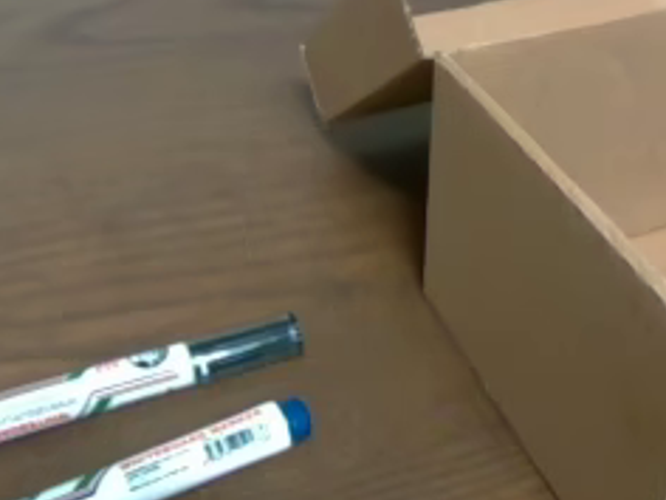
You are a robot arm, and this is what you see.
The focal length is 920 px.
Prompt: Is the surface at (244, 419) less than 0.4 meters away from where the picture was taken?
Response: Yep.

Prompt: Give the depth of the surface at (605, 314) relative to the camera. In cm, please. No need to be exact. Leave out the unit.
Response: 22

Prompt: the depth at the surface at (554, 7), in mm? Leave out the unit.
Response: 389

